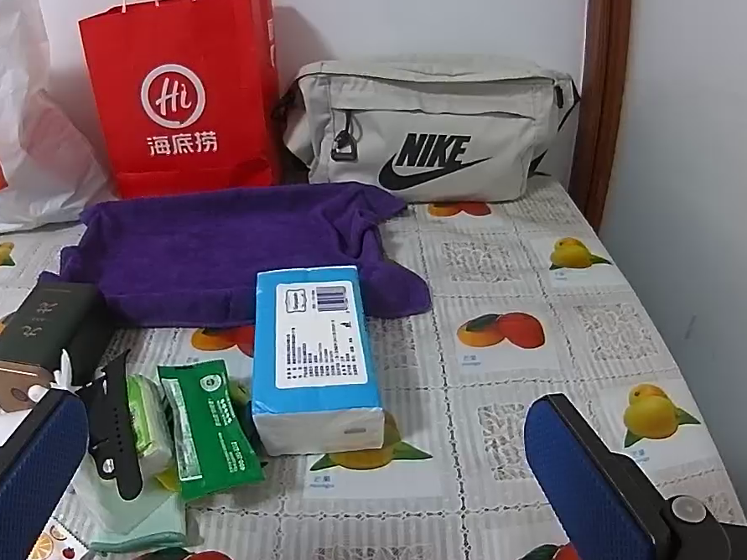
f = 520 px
Prompt: the blue tissue pack how wide
I need it in mm. Answer in a sentence.
Response: The width across the blue tissue pack works out to 85 millimetres.

Prompt: If I'm looking through this camera, how far away is the green wipes packet located at (x=214, y=458)? I need it in mm. Answer in a sentence.
Response: The green wipes packet located at (x=214, y=458) appears at a camera distance of 323 millimetres.

Prompt: Estimate how far the purple towel located at (x=177, y=261) lies from the red paper bag located at (x=181, y=71) in the physical scene. I need it in mm. Answer in a sentence.
Response: The straight-line distance between the red paper bag located at (x=181, y=71) and the purple towel located at (x=177, y=261) is 234 millimetres.

Prompt: The green wipes packet located at (x=214, y=458) to the grey Nike bag located at (x=433, y=128), how far? I need it in mm. Answer in a sentence.
Response: A string stretched from the green wipes packet located at (x=214, y=458) to the grey Nike bag located at (x=433, y=128) would measure 461 millimetres.

Prompt: Which one is closer to the lens, the blue tissue pack or the red paper bag located at (x=181, y=71), in this image? Answer in a sentence.
Response: In the comparison between the blue tissue pack and the red paper bag located at (x=181, y=71), the closer to the camera is the blue tissue pack.

